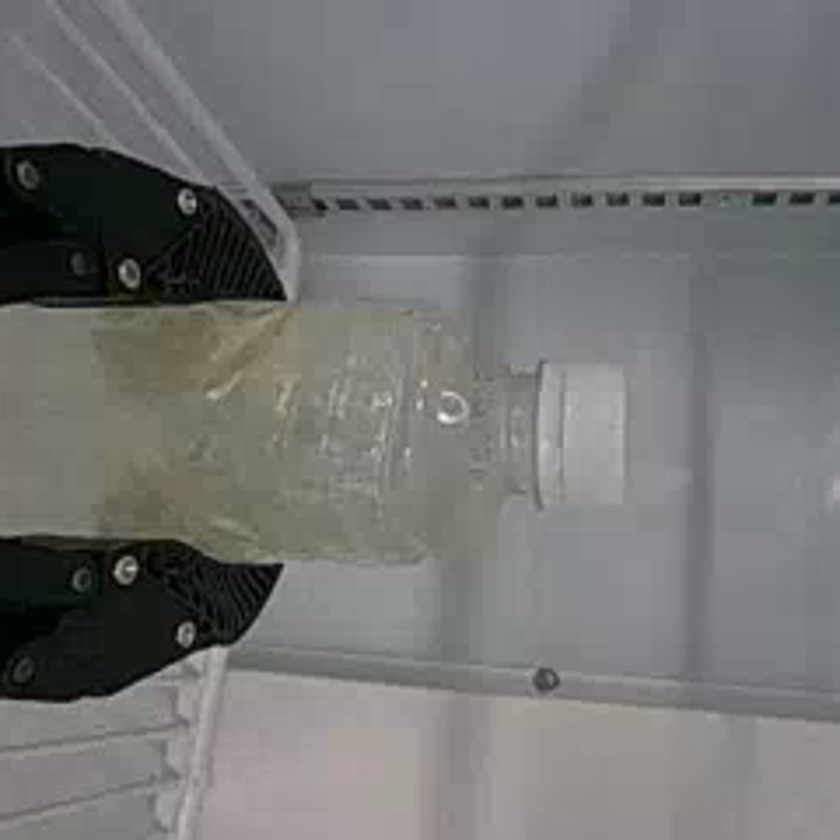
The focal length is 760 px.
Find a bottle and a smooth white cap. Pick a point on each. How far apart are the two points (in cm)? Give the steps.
Bottle: pixel (271, 432), depth ≈ 14.1 cm
Smooth white cap: pixel (579, 390), depth ≈ 15.4 cm
Difference in the image plane ≈ 5.8 cm
Depth difference = 15.4 - 14.1 = 1.3 cm
Distance = √(difference in the image plane² + depth difference²) = √(5.8² + 1.3²) = 5.9 cm
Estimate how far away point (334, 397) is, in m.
0.14
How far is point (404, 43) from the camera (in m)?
0.24
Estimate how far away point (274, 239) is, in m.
0.33
